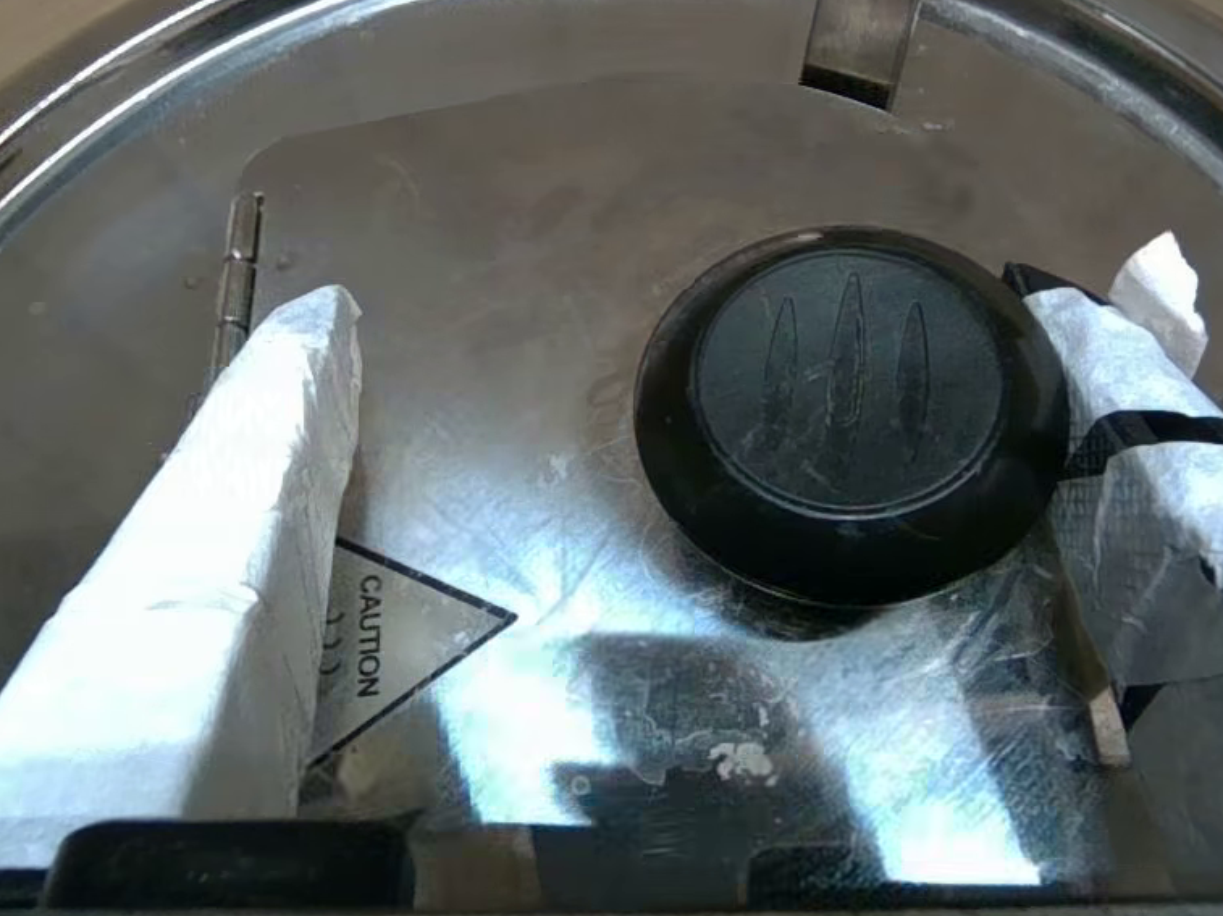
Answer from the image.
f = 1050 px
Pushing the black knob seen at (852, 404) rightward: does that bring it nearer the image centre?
no
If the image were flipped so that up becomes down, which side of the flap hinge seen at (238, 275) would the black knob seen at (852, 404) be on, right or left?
right
